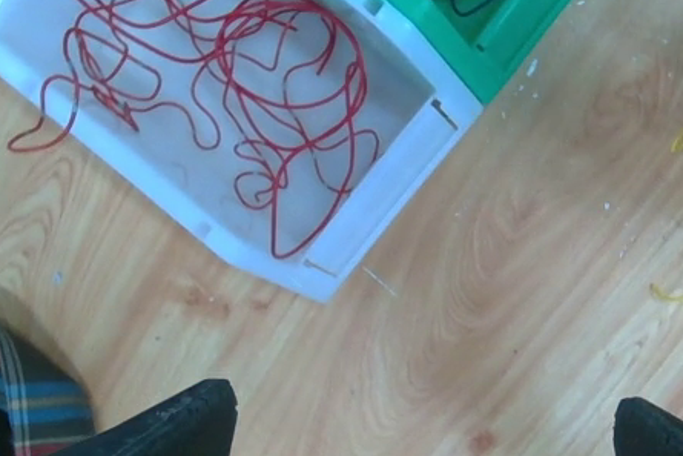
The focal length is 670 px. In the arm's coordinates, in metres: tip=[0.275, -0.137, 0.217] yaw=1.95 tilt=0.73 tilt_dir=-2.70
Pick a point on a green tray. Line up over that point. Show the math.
Green tray: pixel (482, 42)
Where the gripper would land: (447, 299)
Error right in the image ≈ 0.013 m
Error up in the image ≈ 0.117 m
Image right, in the arm's axes = (cos(yaw), sin(yaw)) = (cos(1.95), sin(1.95)) = (-0.370, 0.929)
Image up, in the arm's axes = (-sin(yaw), cos(yaw)) = (-0.929, -0.370)
Move = error right · image right + error up · image up = 0.013 · (-0.370, 0.929) + 0.117 · (-0.929, -0.370) = (-0.114, -0.031) m
Target = tip + move = (0.275, -0.137) + (-0.114, -0.031) = (0.161, -0.168) m
Distance to move = √((-0.114)² + (-0.031)²) = 0.118 m
Already lined up (within 0.02 m)? 0.118 ≥ 0.02, so no
